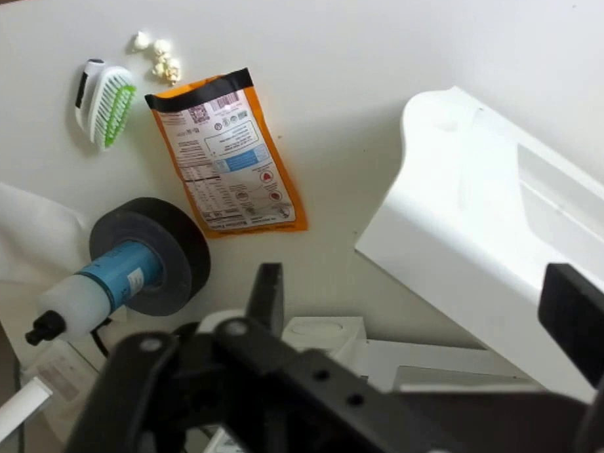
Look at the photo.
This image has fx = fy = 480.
viewer distance to the spot at (349,117): 19.4 inches
the spot at (349,117) distance from the spot at (389,16): 4.0 inches
range to the spot at (456,403): 3.6 inches
